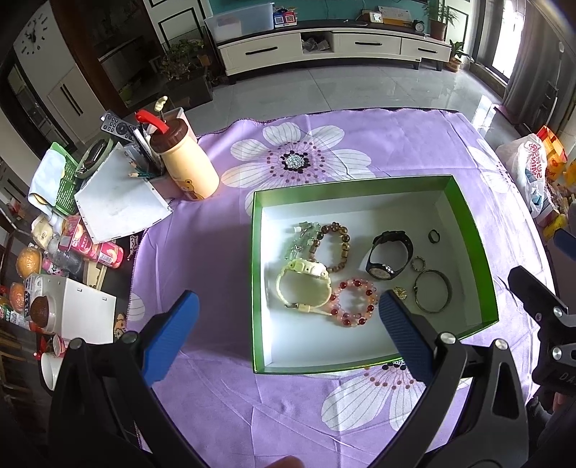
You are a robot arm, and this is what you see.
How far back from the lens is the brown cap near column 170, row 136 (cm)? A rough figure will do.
25 centimeters
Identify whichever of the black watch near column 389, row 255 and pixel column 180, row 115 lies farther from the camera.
Pixel column 180, row 115
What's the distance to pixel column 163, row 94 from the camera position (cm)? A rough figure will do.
121 centimeters
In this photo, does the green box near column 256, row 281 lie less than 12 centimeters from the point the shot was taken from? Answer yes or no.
No
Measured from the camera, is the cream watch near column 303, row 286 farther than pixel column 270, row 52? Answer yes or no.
No
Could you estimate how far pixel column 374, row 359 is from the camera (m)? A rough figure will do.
0.18 meters
